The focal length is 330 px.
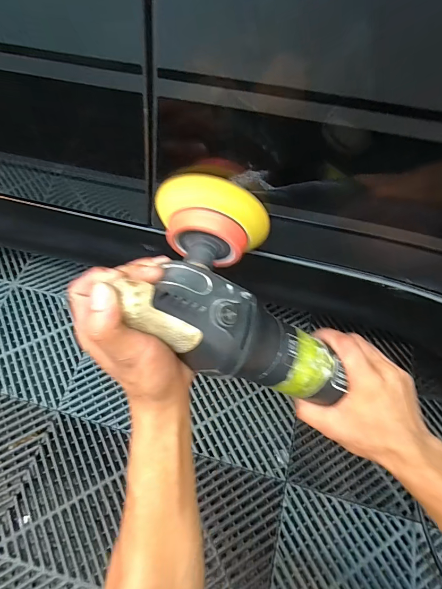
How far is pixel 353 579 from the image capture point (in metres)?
0.47

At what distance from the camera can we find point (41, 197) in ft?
2.26

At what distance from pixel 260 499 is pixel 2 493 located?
0.39 meters

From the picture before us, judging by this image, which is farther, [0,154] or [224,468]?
[0,154]

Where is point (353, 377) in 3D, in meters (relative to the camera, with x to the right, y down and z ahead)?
(0.124, 0.078, 0.312)

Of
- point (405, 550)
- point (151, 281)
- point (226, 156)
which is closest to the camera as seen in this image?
point (151, 281)

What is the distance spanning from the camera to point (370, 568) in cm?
48.0

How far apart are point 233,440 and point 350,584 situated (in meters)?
0.25

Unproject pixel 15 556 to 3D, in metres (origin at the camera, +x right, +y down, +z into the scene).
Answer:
(-0.291, 0.373, 0.471)

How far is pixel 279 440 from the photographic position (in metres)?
0.56

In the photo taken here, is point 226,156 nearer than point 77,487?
Yes

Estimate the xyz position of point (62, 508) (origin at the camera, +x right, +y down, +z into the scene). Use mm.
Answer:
(-237, 322, 499)

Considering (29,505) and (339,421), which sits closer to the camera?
(339,421)

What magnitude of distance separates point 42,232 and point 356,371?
1.443 feet

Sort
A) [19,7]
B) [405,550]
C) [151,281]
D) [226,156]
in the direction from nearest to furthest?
[151,281], [226,156], [405,550], [19,7]

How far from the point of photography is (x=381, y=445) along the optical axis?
0.997 feet

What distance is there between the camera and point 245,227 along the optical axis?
284 millimetres

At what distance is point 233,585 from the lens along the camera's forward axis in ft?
1.54

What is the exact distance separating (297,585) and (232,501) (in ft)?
0.45

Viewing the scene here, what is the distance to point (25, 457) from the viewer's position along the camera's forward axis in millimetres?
533

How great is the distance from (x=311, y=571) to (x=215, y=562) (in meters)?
0.14

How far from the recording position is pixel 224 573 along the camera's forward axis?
18.75 inches

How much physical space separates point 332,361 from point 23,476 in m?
0.51
